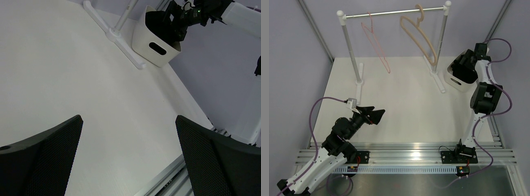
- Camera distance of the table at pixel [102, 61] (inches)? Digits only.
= 21.0
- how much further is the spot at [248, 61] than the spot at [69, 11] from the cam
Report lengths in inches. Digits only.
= 3.5
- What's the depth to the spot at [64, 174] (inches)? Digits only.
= 4.3
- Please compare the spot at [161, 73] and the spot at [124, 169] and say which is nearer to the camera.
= spot at [124, 169]
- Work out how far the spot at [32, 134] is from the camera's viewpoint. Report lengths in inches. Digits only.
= 11.7
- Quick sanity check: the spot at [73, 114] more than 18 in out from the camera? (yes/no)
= No
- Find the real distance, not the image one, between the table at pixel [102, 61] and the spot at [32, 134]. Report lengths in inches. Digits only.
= 12.5
